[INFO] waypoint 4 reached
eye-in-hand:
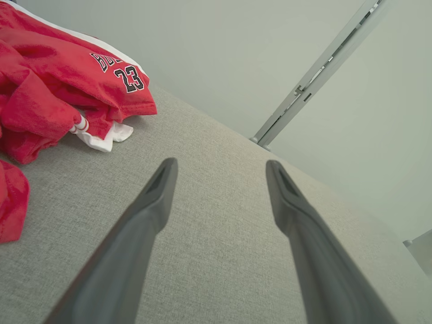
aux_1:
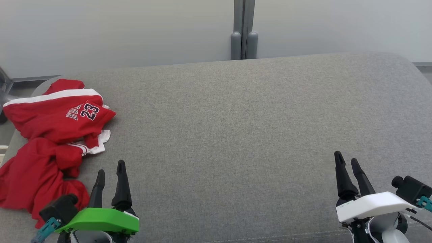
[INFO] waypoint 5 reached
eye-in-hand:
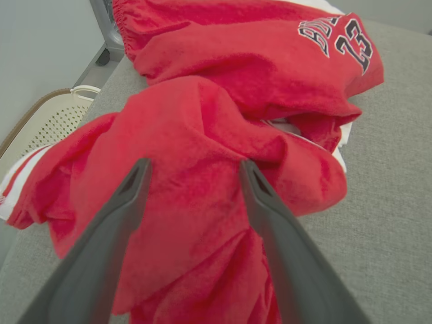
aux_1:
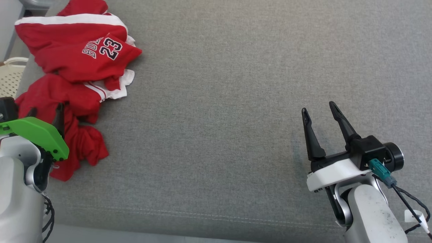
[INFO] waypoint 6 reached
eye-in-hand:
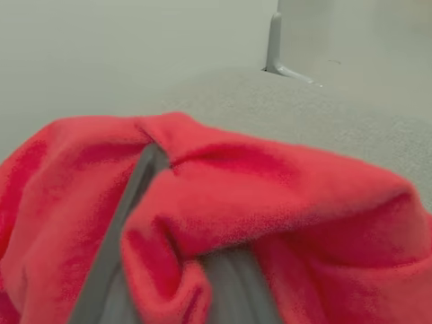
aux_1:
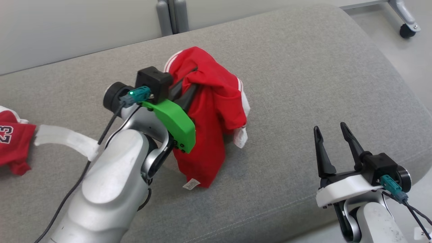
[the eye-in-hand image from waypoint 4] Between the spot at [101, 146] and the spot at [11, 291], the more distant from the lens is the spot at [101, 146].
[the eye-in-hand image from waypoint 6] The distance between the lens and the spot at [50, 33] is 29.0 in.
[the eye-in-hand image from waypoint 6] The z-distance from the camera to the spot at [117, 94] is 36.5 in.
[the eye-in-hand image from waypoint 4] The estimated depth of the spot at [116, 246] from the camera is 2.5 in.
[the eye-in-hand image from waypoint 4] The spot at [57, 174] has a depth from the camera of 8.2 in.
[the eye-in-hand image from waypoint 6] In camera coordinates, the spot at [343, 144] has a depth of 21.2 in.
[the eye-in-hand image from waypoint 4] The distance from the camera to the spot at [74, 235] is 7.3 in.
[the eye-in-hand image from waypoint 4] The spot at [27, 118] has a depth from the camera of 6.5 in.
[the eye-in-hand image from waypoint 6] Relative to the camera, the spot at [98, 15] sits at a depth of 31.5 in.
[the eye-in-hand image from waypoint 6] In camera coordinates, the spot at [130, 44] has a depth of 35.2 in.
